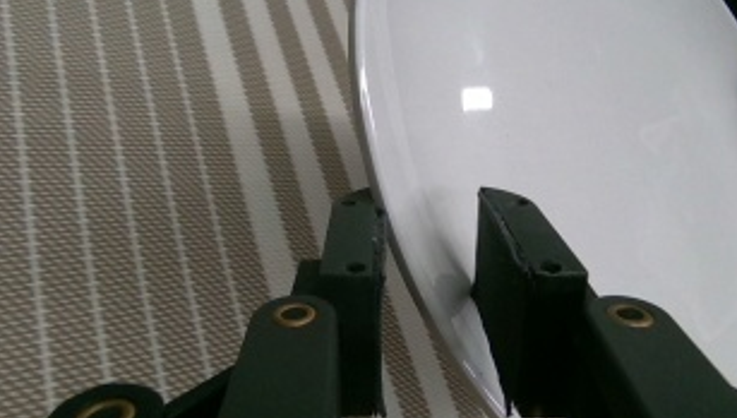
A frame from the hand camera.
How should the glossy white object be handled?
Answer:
Grip the rim gently
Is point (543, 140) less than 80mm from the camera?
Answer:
no
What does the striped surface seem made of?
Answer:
Woven fabric or vinyl
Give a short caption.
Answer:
Gripper straddling a white dish's rim
